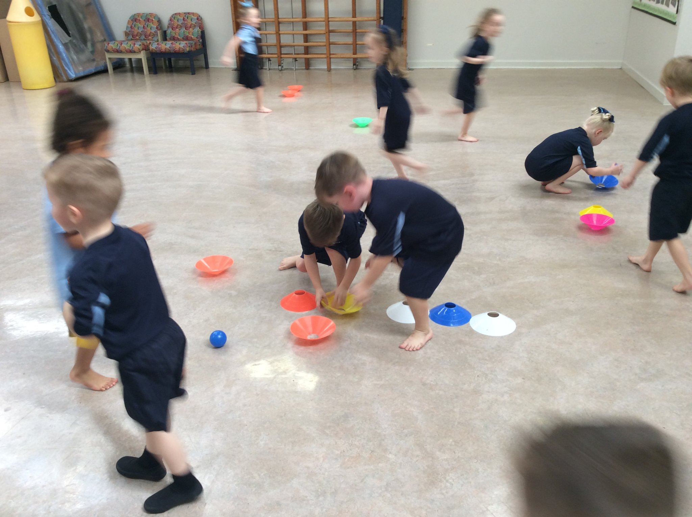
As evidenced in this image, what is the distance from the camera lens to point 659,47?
7098 mm

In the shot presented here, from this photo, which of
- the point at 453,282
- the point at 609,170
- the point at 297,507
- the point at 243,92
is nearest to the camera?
the point at 297,507

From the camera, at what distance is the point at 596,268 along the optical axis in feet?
10.8

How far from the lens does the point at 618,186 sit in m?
4.47

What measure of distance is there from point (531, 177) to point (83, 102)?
3444mm

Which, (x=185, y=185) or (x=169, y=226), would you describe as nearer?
(x=169, y=226)

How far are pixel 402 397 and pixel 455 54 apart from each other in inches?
317

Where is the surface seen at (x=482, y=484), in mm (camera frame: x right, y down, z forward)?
(470, 776, 1942)

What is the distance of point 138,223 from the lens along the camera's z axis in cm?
409

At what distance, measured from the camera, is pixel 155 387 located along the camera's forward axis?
1725mm

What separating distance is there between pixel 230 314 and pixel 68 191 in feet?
4.78

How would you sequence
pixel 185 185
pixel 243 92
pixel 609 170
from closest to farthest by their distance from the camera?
pixel 609 170, pixel 185 185, pixel 243 92

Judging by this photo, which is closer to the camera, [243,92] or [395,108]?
[395,108]

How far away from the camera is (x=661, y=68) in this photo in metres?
6.92

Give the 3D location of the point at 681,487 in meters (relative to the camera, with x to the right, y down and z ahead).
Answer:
(0.29, 0.20, 0.50)

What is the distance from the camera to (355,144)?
5555 millimetres

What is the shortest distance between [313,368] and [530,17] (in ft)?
26.5

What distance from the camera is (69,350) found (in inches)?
106

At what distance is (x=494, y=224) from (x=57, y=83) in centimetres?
777

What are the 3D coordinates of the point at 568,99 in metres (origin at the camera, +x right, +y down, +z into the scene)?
(2.75, -1.97, 6.99)

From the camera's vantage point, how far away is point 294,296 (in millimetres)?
3049

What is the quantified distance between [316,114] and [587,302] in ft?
14.8

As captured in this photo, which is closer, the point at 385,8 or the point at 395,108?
the point at 395,108
